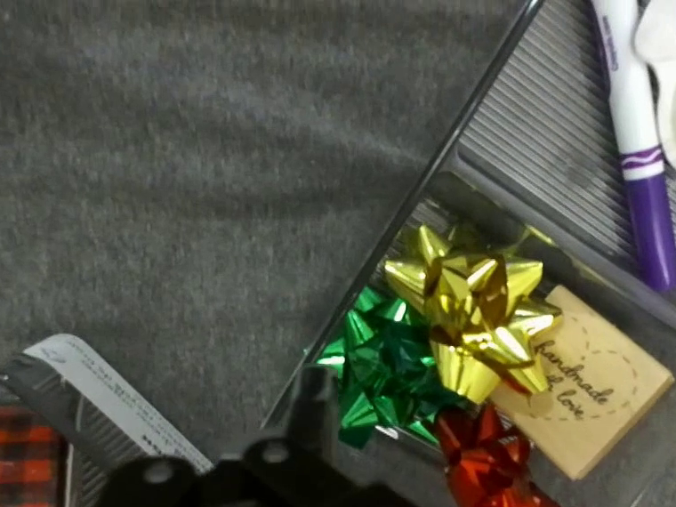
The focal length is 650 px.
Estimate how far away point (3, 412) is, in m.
0.189
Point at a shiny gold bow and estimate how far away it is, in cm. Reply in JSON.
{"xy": [468, 285], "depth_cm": 21.1}
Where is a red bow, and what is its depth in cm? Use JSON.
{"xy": [503, 503], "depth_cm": 21.6}
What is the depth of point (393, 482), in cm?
26.7
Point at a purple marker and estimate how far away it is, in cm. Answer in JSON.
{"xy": [649, 245], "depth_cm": 23.9}
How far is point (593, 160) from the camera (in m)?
0.245
